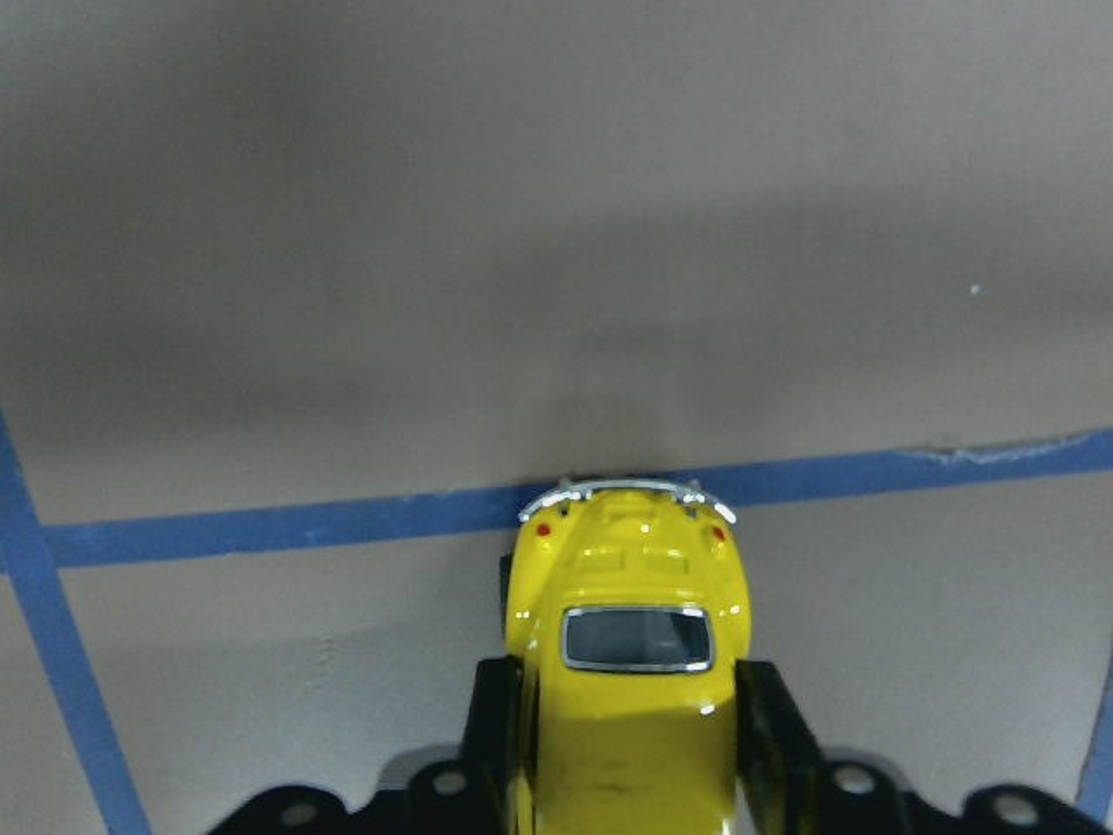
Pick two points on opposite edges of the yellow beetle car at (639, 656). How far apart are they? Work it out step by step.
Actual span ≈ 4.1 cm
Endpoints: (515, 656), (745, 656)
Span in the image = 745 - 515 = 230 px
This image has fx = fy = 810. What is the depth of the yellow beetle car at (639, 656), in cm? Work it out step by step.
Depth = focal length * actual span / span in the image = 810 * 4.1 / 230 = 14.4 cm
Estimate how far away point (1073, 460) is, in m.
0.173
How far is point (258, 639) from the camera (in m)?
0.177
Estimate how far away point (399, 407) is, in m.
0.159
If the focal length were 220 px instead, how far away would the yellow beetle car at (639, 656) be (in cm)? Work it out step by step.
Depth = focal length * actual span / span in the image = 220 * 4.1 / 230 = 3.9 cm
